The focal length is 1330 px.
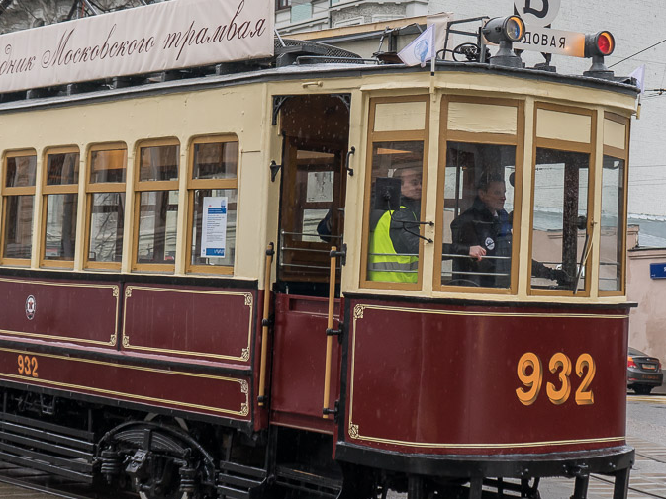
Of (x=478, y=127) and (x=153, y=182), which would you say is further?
(x=153, y=182)

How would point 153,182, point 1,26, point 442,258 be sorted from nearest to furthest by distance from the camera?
point 442,258
point 153,182
point 1,26

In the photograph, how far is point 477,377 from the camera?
7.63 meters

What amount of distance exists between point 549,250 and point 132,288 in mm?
3059

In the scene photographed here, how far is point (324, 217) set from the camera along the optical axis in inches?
354

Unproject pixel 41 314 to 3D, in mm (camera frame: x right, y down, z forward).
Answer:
(-2280, 512, 10351)

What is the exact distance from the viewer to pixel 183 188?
9.15 m

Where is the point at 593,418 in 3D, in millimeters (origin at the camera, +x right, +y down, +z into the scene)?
(1560, 1013, 8152)

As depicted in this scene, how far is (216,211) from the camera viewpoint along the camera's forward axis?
8886 mm

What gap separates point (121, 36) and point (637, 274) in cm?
2325

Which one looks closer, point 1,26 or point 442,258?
point 442,258

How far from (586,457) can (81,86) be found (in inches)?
197

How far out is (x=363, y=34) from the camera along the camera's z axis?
979 centimetres

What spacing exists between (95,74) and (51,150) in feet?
2.34

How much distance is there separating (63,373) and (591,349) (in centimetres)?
409

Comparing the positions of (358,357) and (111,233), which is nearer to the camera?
(358,357)

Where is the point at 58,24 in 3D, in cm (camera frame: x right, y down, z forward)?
(-223, -184, 1069)

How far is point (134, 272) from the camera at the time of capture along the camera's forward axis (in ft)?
31.1

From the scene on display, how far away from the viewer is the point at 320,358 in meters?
8.16

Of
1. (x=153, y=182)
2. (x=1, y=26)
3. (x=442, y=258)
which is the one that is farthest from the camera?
(x=1, y=26)

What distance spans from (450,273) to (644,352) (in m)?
23.8

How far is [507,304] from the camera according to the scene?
7743 millimetres

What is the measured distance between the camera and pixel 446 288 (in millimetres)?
7705
